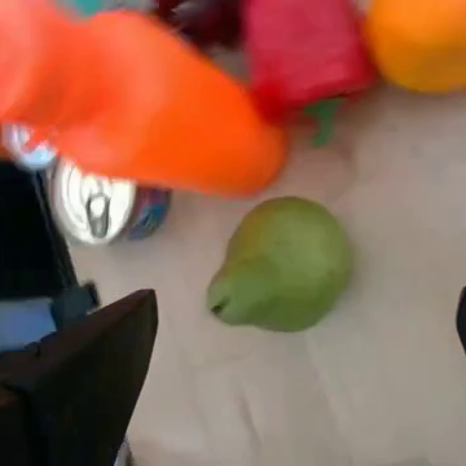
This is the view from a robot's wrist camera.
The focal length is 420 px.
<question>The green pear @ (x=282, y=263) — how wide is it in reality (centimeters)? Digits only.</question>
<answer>6.7</answer>
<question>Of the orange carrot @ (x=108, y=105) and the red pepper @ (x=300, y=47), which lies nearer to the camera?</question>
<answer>orange carrot</answer>
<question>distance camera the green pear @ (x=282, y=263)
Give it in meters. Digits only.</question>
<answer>0.208</answer>
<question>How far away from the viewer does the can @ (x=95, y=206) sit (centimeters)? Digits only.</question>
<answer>29.8</answer>
